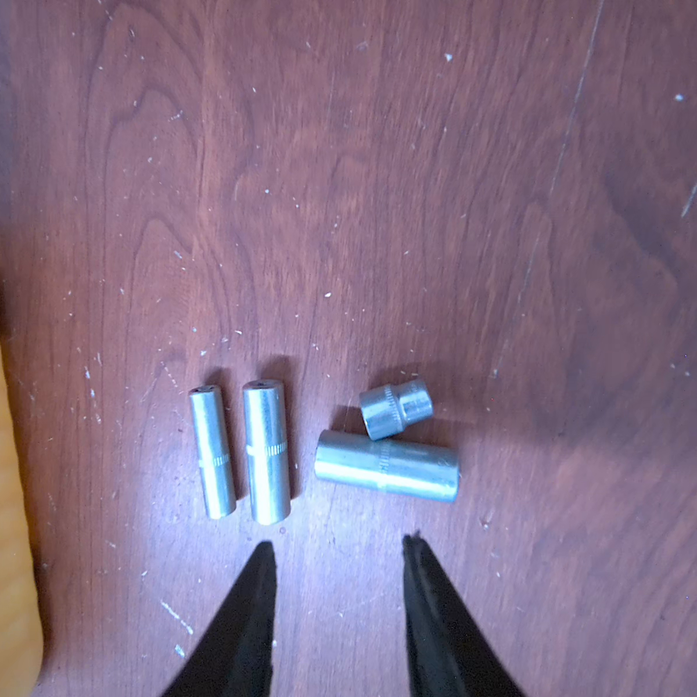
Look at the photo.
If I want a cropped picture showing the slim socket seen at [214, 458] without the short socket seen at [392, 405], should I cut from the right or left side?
Right.
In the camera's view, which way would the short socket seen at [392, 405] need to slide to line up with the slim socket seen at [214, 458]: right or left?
Left.
